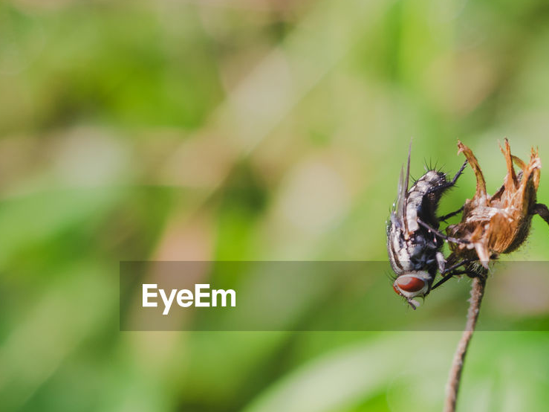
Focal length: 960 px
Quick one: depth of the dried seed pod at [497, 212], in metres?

0.063 metres.

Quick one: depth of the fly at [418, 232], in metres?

0.073 metres.

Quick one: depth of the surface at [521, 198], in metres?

0.062 metres.

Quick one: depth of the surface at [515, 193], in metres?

0.063 metres.

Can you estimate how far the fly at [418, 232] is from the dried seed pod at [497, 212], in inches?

0.4 inches.

